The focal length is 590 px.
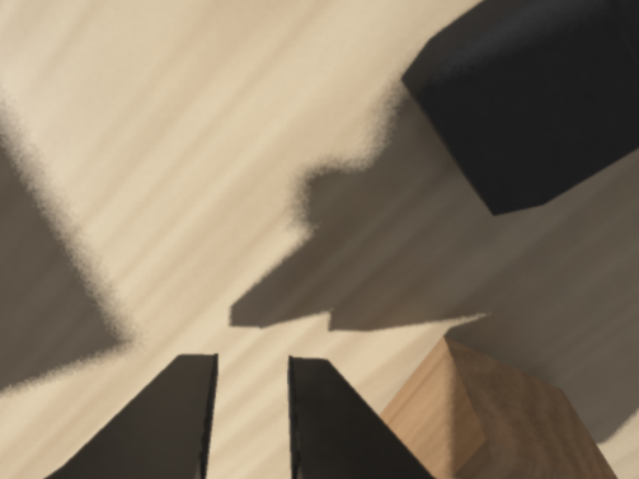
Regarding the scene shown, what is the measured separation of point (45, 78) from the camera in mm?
80

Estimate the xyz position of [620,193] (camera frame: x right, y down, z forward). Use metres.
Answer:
(0.046, -0.007, 0.095)

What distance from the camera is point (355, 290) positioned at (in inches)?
3.96

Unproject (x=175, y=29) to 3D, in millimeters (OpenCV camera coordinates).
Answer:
(-20, -29, 79)

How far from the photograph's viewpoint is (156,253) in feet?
0.311

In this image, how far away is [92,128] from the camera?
8.4 centimetres

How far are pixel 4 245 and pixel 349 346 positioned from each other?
60mm

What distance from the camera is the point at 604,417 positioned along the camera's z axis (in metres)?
0.118

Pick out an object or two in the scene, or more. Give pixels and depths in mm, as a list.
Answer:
- plug (595,53): 71 mm
- block (503,441): 86 mm

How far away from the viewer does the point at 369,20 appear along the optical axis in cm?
8.0

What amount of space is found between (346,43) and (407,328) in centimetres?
5.0

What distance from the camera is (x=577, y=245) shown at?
9.9cm

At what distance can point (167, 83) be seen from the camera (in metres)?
0.082
